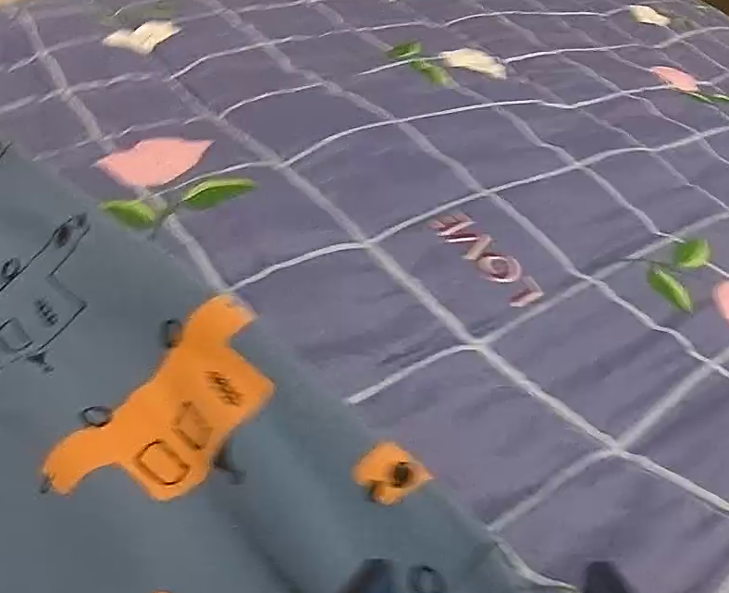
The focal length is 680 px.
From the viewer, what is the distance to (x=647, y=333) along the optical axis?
27.3 cm

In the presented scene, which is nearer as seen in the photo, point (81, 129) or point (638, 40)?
point (81, 129)

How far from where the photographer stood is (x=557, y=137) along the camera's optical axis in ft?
1.271

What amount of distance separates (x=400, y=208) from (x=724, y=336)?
0.158m

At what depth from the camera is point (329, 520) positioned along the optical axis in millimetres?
178

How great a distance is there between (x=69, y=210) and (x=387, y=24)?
0.972 feet

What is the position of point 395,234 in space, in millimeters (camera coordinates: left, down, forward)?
(-13, -27, 297)

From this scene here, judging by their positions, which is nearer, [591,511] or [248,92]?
[591,511]

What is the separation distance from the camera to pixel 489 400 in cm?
23.7

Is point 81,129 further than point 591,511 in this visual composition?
Yes

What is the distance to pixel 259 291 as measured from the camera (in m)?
0.261

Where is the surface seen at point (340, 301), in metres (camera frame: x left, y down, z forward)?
(0.009, 0.002, 0.264)

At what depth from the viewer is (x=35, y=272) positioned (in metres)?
0.256

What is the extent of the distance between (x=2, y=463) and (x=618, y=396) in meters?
0.220

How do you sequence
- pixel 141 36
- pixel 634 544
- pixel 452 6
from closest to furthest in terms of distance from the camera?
pixel 634 544, pixel 141 36, pixel 452 6

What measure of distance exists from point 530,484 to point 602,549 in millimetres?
32

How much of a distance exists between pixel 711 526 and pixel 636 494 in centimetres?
2.8

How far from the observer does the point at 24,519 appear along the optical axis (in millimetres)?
184

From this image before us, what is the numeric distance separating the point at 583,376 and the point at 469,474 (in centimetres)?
6.8

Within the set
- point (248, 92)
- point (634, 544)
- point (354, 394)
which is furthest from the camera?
point (248, 92)

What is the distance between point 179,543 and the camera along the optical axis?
184 mm

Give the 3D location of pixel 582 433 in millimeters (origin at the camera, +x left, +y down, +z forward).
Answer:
(-76, 47, 229)

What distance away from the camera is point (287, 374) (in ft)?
0.666
